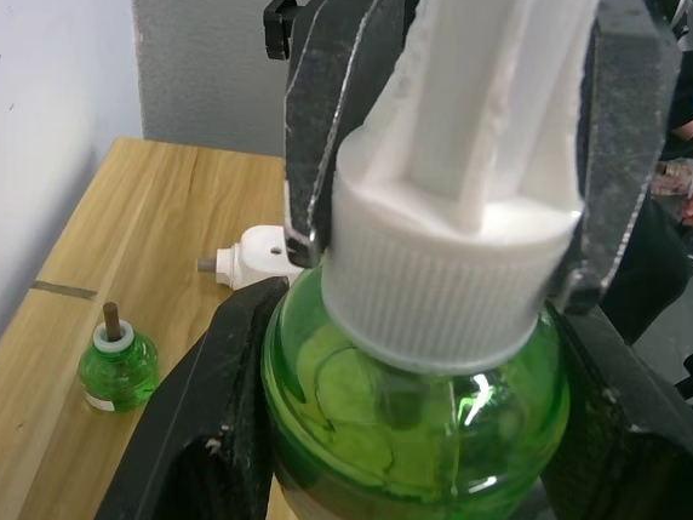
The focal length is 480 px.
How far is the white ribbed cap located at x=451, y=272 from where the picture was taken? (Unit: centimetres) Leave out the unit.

5.0

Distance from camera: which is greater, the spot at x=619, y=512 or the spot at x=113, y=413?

spot at x=113, y=413

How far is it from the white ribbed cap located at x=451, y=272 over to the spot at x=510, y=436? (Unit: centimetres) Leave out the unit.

2.6

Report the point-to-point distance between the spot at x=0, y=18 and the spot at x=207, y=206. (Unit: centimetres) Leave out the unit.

19.6

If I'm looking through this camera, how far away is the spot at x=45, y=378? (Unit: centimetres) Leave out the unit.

29.4

